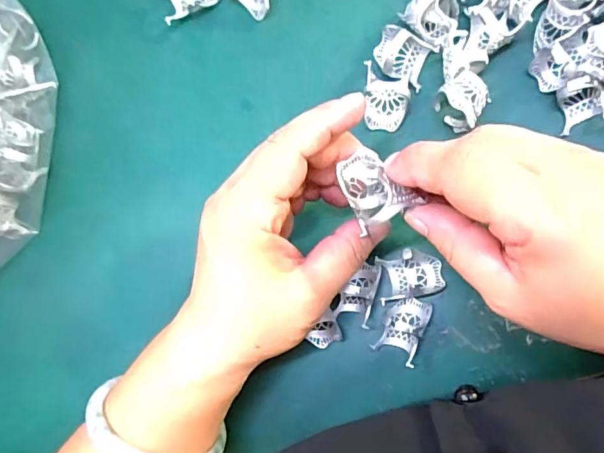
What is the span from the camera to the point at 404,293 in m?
0.268

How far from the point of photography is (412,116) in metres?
0.282

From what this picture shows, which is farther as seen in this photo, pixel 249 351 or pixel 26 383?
pixel 26 383

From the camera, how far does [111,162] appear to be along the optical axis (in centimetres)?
32.5

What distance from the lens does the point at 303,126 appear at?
0.695ft

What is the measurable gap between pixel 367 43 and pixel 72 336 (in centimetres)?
24.7

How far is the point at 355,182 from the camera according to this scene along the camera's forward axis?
234mm

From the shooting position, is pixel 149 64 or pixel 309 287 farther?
pixel 149 64

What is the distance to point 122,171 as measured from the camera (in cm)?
32.3

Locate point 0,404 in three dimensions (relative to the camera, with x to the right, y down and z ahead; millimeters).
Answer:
(-184, 111, 324)

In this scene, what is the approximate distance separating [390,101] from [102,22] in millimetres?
187

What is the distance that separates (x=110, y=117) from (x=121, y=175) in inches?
1.42

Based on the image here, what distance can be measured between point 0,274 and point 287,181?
0.724ft

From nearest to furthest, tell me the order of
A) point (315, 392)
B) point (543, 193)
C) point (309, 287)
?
point (543, 193), point (309, 287), point (315, 392)

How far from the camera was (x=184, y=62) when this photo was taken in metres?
0.323

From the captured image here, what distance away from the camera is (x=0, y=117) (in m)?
0.317

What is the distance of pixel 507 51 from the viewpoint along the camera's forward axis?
27.6cm

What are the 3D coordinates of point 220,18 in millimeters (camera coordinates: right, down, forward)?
(-47, -124, 322)

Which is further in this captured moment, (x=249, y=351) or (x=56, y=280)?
(x=56, y=280)

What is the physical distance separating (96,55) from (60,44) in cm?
2.5

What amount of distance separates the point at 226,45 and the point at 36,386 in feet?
0.776

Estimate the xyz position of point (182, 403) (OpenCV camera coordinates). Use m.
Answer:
(-0.052, 0.079, 0.226)

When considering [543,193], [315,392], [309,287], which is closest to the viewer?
[543,193]
